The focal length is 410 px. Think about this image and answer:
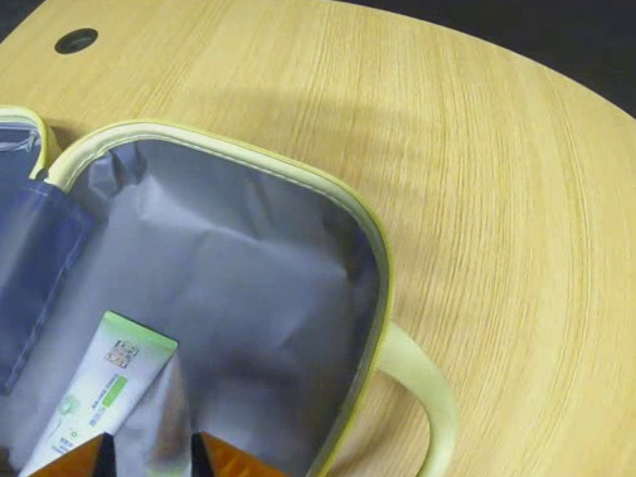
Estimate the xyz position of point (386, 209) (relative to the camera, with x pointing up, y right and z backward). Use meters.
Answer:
(0.024, 0.051, -0.295)

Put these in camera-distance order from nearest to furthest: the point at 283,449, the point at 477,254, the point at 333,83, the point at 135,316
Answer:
the point at 283,449 < the point at 135,316 < the point at 477,254 < the point at 333,83

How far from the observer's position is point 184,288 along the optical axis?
0.779ft

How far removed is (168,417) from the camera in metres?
0.192

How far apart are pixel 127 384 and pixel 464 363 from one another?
0.221 metres

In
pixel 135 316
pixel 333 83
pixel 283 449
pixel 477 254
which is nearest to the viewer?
pixel 283 449

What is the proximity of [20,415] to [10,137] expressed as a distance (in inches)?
9.54

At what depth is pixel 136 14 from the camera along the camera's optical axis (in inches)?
14.46

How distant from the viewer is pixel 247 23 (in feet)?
1.194

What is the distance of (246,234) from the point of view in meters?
0.255

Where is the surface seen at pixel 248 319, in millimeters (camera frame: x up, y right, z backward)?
(-53, -39, -229)

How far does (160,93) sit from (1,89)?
0.658ft

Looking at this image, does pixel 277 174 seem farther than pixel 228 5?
No

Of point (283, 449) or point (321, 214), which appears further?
point (321, 214)

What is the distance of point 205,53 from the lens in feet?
1.121

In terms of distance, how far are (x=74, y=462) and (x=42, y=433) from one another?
0.403 feet

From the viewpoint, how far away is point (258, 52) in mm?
347

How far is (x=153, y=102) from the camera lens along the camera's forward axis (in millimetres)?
316

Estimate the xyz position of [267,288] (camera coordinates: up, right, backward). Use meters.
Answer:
(-0.034, -0.030, -0.239)

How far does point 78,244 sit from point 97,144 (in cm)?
7.6

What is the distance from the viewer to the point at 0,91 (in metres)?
0.316

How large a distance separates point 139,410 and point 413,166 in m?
0.272

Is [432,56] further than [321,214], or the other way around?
[432,56]
